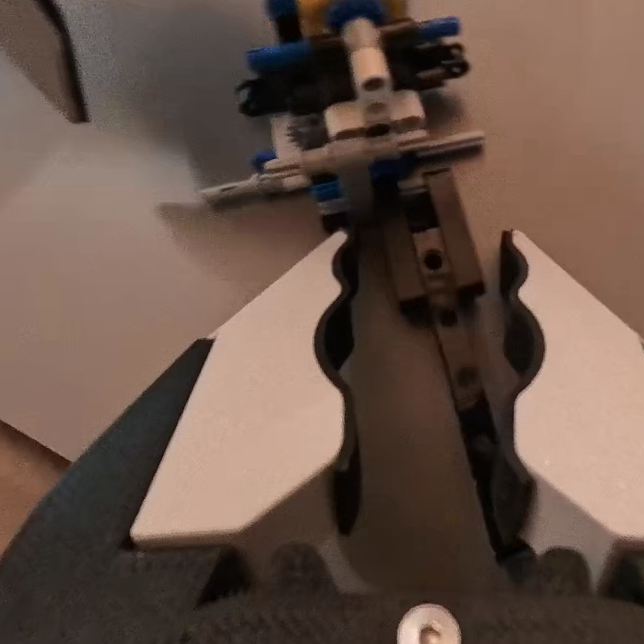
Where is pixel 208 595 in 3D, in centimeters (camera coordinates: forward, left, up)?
(6.4, 1.1, -2.9)

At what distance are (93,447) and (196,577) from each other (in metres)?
0.028

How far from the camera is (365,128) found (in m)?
0.121

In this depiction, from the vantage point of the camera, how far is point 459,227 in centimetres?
14.2

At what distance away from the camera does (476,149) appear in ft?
0.516

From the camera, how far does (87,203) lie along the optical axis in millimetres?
176

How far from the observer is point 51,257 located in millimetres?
173

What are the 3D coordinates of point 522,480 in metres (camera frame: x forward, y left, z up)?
(0.069, -0.028, -0.021)

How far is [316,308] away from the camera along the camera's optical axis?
103 mm

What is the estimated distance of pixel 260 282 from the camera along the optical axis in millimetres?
160

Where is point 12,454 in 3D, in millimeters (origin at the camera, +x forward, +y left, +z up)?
(205, 98, -42)

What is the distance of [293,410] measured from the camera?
0.083 m

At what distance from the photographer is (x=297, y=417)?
82 mm
